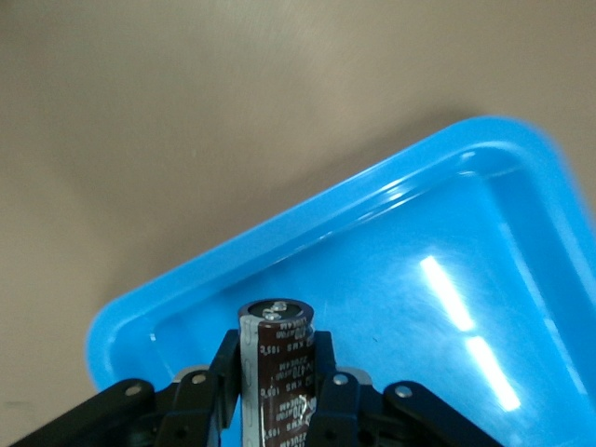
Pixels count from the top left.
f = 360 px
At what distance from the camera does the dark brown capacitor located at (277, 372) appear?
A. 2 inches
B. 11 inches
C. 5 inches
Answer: C. 5 inches
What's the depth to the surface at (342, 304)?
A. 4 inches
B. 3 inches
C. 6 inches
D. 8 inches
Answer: D. 8 inches
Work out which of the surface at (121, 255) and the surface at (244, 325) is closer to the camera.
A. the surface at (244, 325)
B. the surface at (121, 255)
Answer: A. the surface at (244, 325)
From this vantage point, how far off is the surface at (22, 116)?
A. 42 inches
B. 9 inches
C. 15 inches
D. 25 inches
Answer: B. 9 inches
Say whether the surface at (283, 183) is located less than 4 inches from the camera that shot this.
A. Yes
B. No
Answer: B. No
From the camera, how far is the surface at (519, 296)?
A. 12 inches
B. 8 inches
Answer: B. 8 inches
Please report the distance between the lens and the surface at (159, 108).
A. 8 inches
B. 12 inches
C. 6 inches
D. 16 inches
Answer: A. 8 inches
